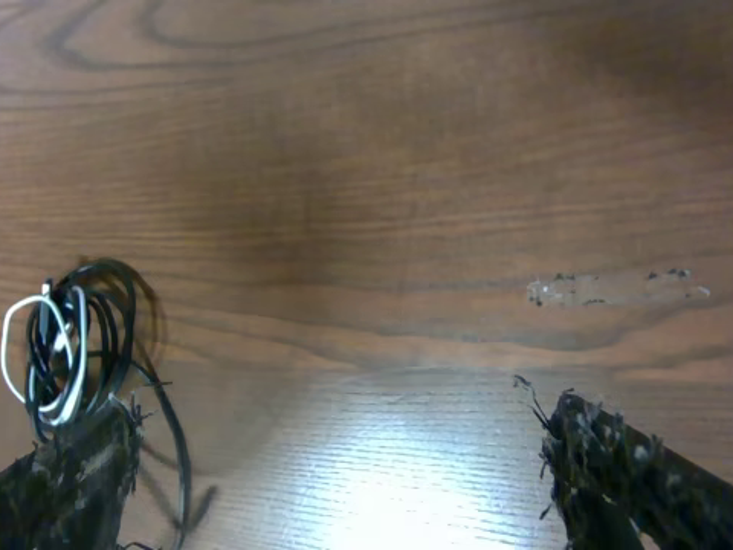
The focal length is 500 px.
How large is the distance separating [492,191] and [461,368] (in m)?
0.099

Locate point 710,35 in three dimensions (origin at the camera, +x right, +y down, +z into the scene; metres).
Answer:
(0.163, -0.114, 0.247)

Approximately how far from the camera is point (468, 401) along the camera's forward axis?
0.921 ft

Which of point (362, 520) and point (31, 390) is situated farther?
point (31, 390)

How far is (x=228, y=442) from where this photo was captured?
1.070ft

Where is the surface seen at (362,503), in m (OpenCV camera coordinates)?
(-0.003, 0.137, 0.299)

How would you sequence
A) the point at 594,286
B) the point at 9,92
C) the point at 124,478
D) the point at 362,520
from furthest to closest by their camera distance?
the point at 9,92 > the point at 362,520 > the point at 594,286 > the point at 124,478

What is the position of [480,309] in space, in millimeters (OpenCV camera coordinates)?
(62, 19, 279)

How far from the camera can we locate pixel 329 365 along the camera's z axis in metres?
0.305

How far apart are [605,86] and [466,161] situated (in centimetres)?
7.6

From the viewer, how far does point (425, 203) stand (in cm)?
28.7

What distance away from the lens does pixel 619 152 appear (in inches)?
10.18

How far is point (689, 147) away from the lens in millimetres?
250

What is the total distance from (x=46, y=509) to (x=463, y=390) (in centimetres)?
23.7

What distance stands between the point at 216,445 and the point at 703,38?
1.173 ft

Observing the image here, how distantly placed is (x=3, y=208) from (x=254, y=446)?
0.294 m

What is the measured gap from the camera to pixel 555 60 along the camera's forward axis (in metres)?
0.267

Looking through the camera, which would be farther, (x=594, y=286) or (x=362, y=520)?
(x=362, y=520)

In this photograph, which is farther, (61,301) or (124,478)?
(61,301)

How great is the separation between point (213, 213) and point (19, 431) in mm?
257

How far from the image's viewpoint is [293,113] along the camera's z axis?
1.021 ft

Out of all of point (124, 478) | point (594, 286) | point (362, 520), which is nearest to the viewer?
point (124, 478)

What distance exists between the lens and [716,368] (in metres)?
0.247
